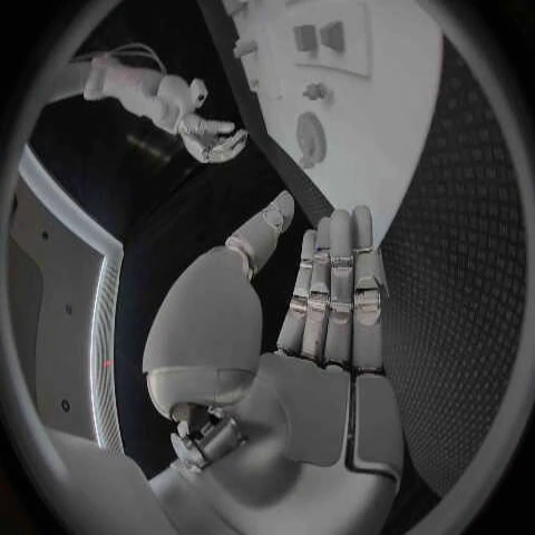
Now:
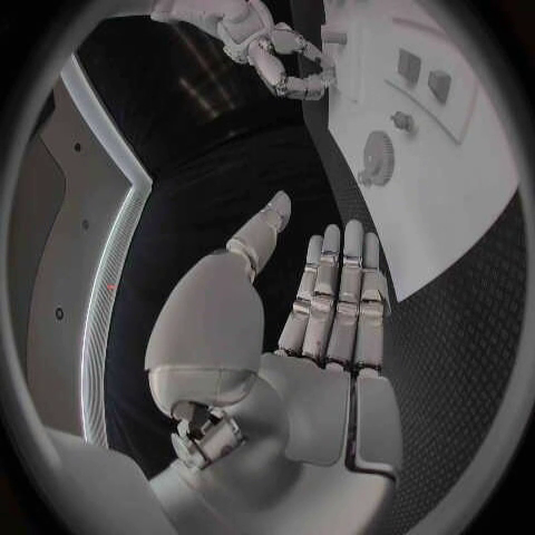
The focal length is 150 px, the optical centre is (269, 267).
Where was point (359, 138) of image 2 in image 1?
[293, 130]
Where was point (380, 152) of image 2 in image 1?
[309, 132]
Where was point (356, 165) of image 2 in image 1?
[295, 155]
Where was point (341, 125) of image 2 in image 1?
[276, 125]
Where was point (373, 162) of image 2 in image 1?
[307, 143]
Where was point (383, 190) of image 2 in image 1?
[324, 165]
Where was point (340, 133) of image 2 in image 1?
[278, 133]
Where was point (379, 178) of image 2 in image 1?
[317, 156]
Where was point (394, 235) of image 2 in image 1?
[345, 202]
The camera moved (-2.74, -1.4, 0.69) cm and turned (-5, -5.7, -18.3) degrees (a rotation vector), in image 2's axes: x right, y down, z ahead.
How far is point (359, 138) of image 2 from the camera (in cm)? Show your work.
Match in image 1: (293, 130)
Lens distortion: too large to triangulate
Depth ≈ 20.1 cm
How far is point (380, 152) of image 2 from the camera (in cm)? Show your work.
Match in image 1: (309, 132)
Lens distortion: too large to triangulate
Depth ≈ 13.9 cm
